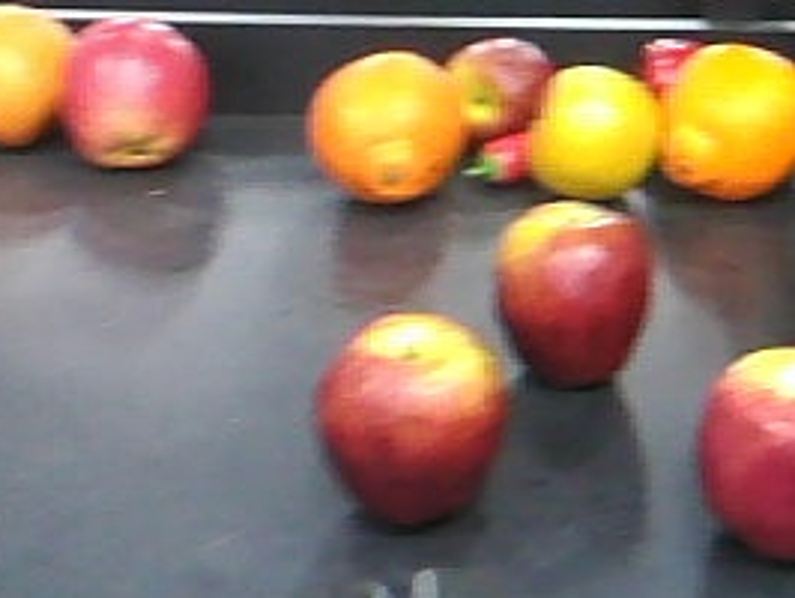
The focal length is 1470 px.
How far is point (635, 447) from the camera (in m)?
0.652
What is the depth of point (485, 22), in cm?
105.3
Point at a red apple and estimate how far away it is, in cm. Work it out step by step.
Position in the image: (572, 258)
Edges: (575, 201), (575, 387)
Apparent size = 387 - 201 = 186 px
Actual size: about 8.7 cm
Distance = focal length * actual size / apparent size = 1470 * 8.7 / 186 = 68.8 cm
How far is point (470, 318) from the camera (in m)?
0.770
